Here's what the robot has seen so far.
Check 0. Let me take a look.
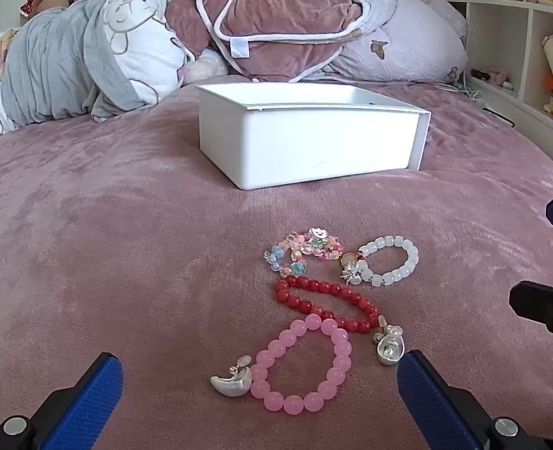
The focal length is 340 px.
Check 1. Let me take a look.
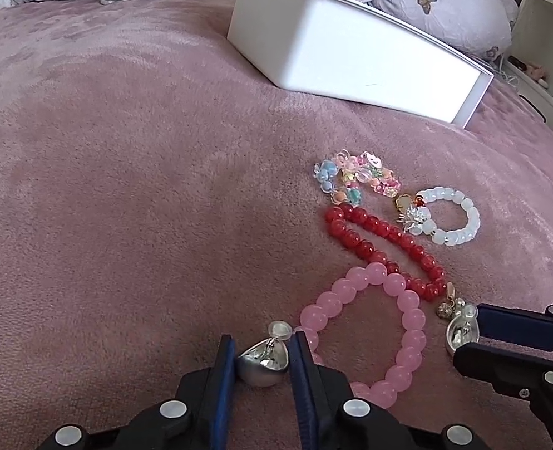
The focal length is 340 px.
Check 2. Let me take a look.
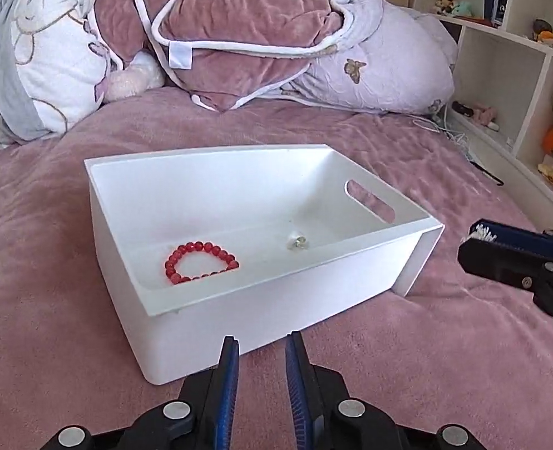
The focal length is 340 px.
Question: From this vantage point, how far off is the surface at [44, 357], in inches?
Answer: 7.3 inches

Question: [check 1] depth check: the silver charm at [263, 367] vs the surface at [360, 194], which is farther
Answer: the surface at [360, 194]

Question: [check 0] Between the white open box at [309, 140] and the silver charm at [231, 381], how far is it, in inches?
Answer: 11.1 inches

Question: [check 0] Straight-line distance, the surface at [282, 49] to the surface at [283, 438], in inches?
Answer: 36.9 inches

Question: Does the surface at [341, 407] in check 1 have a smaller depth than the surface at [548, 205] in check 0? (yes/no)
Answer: yes

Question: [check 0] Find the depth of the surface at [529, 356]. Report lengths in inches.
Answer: 7.7 inches

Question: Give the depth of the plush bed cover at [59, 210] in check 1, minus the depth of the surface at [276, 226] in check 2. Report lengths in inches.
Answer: -11.9 inches

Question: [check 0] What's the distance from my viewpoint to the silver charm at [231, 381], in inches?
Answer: 7.3 inches

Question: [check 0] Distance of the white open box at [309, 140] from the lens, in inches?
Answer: 15.2 inches

